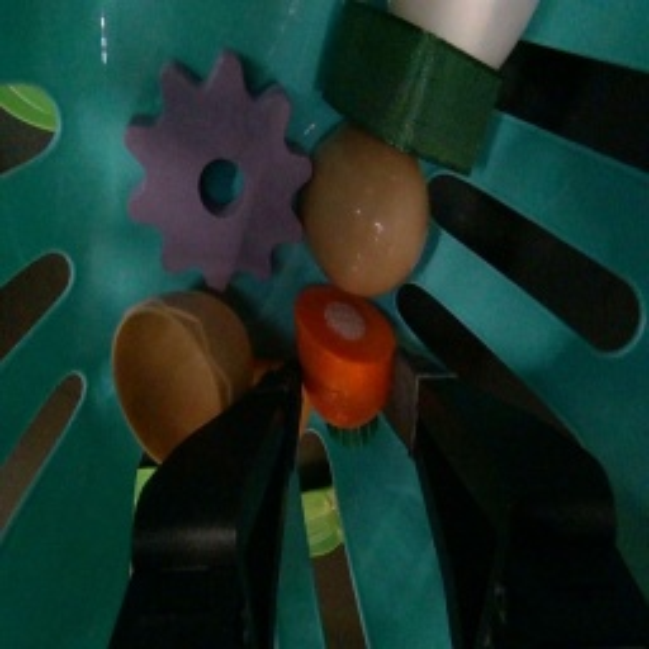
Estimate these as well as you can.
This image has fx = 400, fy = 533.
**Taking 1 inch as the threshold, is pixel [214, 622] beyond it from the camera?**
yep

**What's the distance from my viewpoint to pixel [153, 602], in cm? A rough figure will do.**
7 centimetres

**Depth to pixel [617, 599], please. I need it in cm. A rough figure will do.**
7 centimetres

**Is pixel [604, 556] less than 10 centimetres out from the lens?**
yep

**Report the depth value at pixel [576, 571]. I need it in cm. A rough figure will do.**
7 centimetres

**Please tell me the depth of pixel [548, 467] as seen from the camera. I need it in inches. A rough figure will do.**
3 inches

